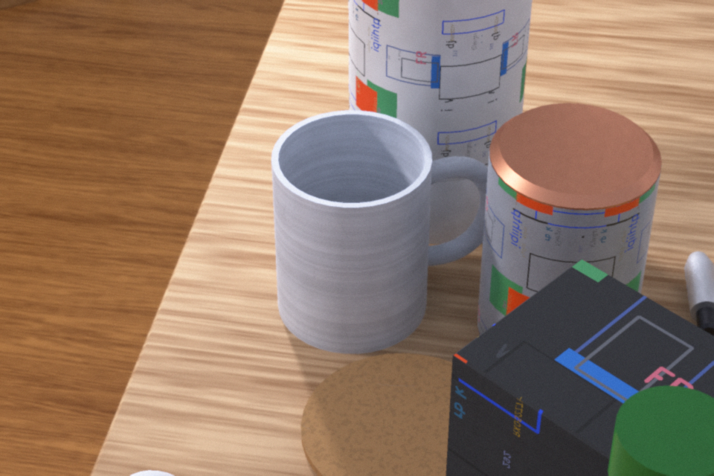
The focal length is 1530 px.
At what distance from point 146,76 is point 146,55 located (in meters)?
0.052

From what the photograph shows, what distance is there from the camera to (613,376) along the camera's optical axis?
47.2 centimetres

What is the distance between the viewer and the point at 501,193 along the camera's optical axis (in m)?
0.651

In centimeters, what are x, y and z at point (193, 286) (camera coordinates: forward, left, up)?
(75.2, 8.1, -2.4)

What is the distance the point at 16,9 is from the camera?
214.1 cm

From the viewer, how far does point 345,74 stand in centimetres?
89.5

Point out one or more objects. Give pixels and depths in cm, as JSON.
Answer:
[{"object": "can", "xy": [564, 202], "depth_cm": 63.2}, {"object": "mug", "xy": [363, 248], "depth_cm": 67.5}]

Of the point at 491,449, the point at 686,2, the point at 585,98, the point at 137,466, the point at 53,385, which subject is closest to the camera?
the point at 491,449

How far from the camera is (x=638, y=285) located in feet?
2.238

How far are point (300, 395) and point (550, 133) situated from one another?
164 millimetres

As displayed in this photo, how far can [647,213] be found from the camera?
65.2 centimetres

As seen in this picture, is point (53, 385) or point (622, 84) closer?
point (622, 84)

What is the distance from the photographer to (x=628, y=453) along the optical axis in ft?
1.188

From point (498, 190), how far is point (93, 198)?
1.222 m

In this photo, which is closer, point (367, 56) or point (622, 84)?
point (367, 56)

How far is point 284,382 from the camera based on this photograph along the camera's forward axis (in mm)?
702

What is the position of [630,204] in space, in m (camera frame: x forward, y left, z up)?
(0.637, -0.114, 0.014)

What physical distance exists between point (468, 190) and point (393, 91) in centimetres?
6.9
